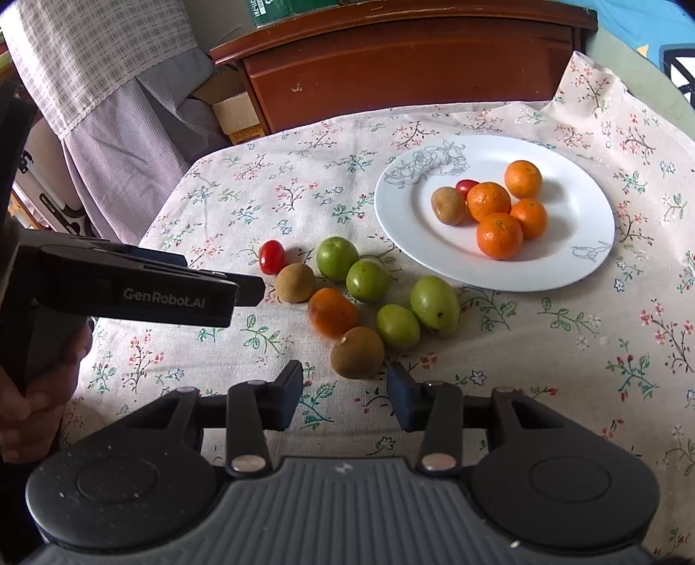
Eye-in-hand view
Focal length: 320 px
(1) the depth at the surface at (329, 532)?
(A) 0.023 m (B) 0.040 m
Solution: B
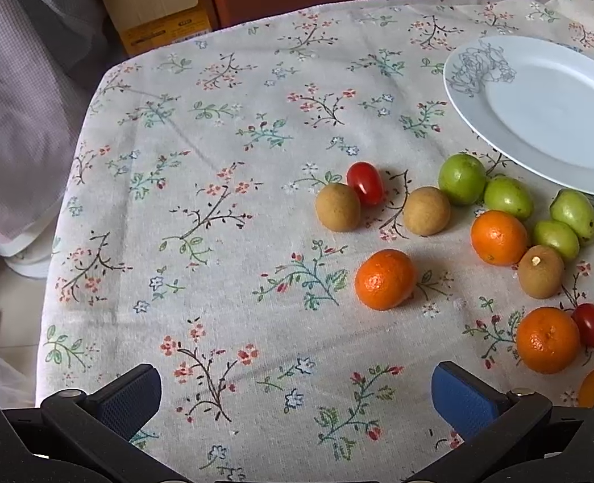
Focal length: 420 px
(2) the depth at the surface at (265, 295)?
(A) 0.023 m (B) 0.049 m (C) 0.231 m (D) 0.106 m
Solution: C
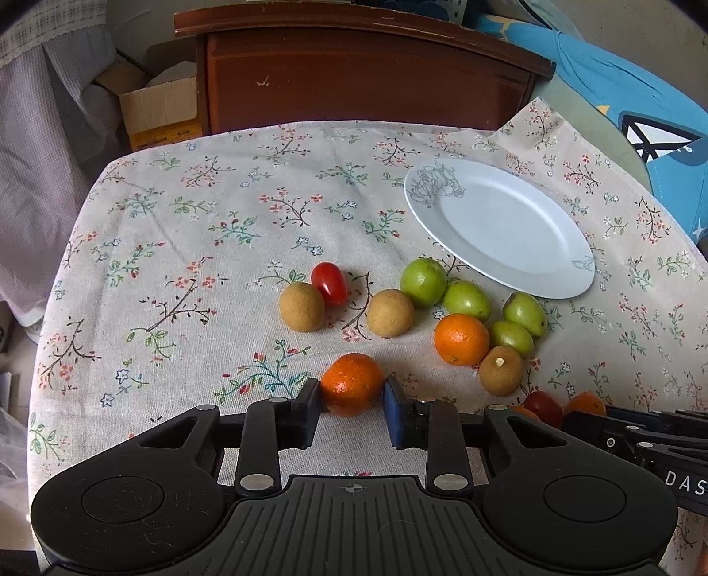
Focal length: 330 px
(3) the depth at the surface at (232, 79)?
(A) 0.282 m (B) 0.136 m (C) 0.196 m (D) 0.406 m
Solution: A
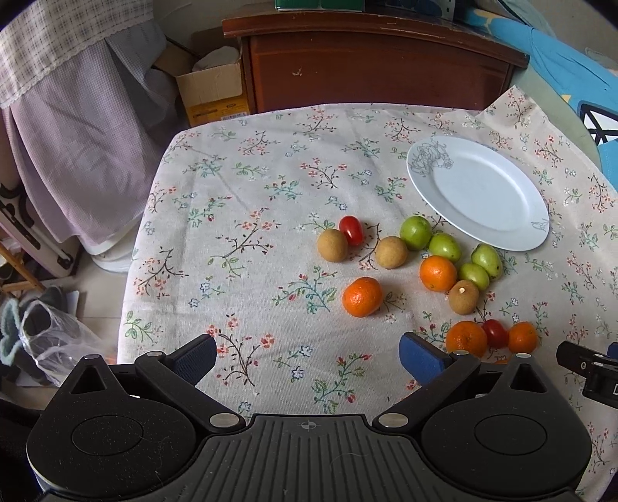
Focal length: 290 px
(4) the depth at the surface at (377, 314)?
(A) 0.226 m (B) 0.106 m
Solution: A
